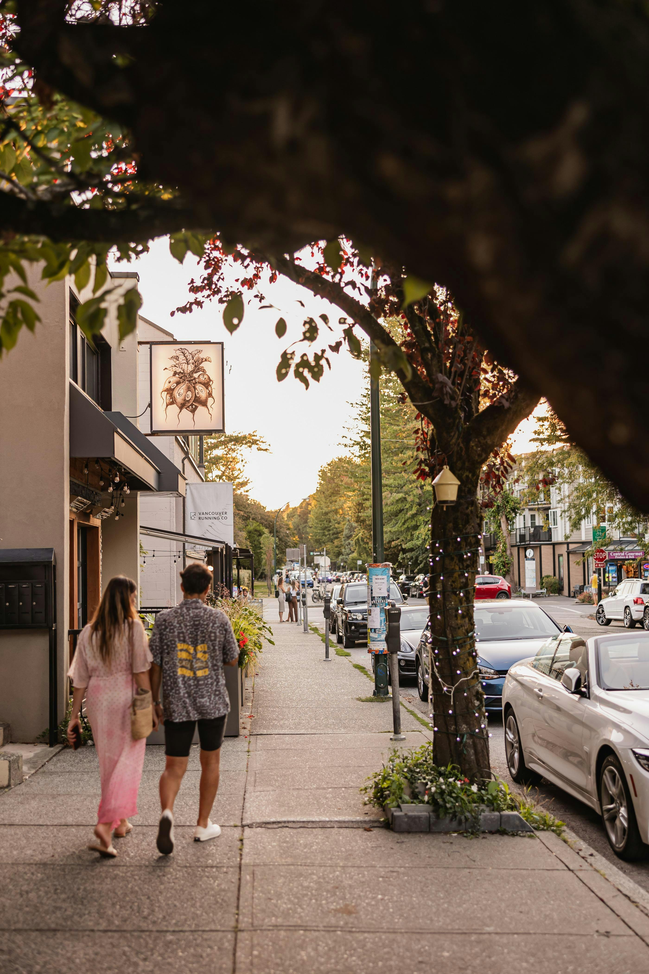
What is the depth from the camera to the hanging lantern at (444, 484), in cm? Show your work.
Edges: (445, 465), (445, 507)
True span parallel to the image plane ≈ 30.0 cm
Apparent span = 507 − 465 = 42 px
Focal length ≈ 920 px
Depth = focal length × true span ÷ apparent span = 920 × 30.0 ÷ 42 = 657.1 cm
